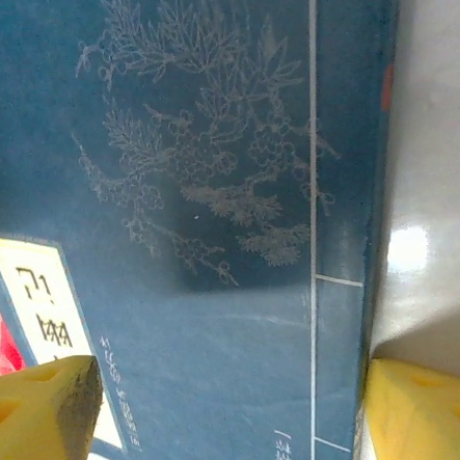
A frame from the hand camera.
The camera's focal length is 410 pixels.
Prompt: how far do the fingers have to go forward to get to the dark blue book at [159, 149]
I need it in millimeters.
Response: approx. 12 mm

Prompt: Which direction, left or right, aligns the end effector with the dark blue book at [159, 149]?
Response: left

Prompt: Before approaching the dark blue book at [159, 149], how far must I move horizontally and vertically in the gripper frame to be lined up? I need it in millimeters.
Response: 15 mm to the left, 50 mm up

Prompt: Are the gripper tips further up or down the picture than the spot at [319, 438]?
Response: up

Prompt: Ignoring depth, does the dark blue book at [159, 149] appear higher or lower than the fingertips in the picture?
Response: higher

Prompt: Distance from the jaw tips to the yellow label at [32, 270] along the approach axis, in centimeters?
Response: approx. 3.9 cm

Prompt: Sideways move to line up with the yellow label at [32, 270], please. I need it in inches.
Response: 2.5 in to the left

